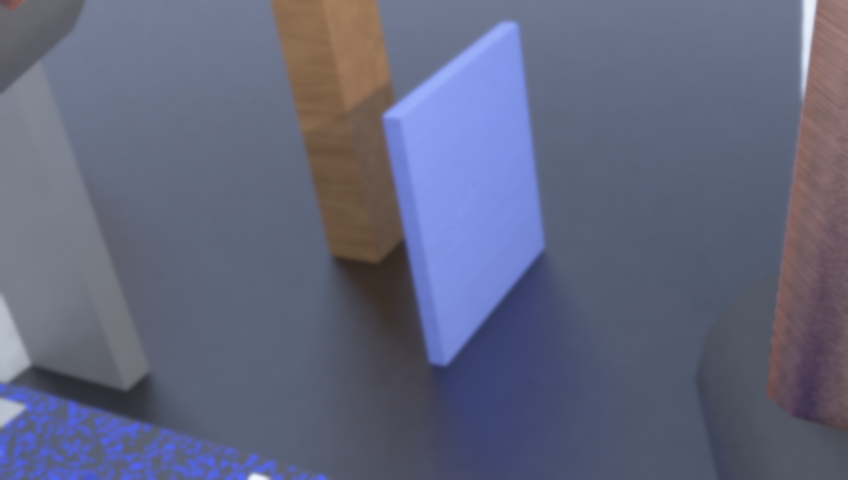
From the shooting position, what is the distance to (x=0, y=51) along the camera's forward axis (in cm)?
24.9

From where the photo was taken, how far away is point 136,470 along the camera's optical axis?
67.5cm

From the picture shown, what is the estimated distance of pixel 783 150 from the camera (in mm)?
2517

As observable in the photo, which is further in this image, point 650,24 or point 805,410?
point 650,24

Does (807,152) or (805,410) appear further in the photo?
(805,410)

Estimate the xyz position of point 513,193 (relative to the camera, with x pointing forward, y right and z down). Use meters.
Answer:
(2.131, 0.181, -0.094)

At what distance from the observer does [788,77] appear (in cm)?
288.3

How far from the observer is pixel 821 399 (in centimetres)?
27.0

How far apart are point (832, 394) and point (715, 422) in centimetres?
6.2

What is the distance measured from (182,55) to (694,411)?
2.751 metres

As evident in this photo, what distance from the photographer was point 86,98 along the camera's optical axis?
368.6 cm

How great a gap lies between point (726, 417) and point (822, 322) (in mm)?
61

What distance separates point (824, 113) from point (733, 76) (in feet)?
9.339

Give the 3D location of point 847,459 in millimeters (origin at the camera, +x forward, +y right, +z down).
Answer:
(259, 104, 54)

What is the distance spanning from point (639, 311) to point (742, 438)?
1.769m

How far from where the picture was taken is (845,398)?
263mm

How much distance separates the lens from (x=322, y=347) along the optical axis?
2.101 m

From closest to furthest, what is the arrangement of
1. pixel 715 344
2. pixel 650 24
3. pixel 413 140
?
pixel 715 344 < pixel 413 140 < pixel 650 24

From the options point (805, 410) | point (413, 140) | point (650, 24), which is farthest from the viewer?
point (650, 24)

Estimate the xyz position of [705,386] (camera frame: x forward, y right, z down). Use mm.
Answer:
(342, 91, 47)

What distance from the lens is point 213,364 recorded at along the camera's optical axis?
2.110 metres

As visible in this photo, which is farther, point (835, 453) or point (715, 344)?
point (715, 344)
